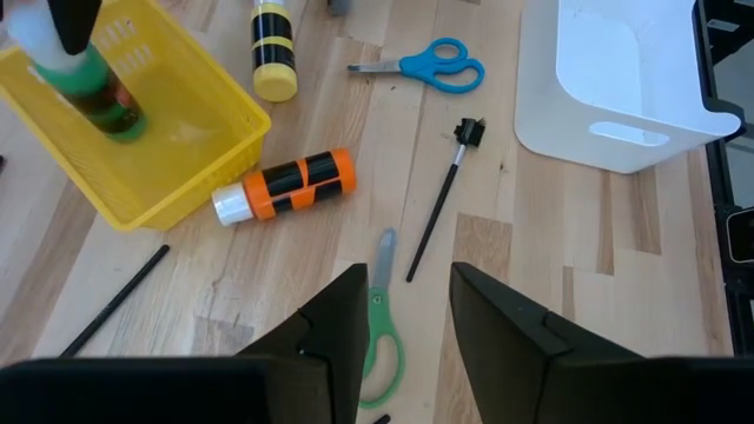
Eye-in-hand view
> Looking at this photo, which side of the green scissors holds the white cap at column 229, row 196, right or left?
left
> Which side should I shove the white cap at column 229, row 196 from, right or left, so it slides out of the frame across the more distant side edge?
left
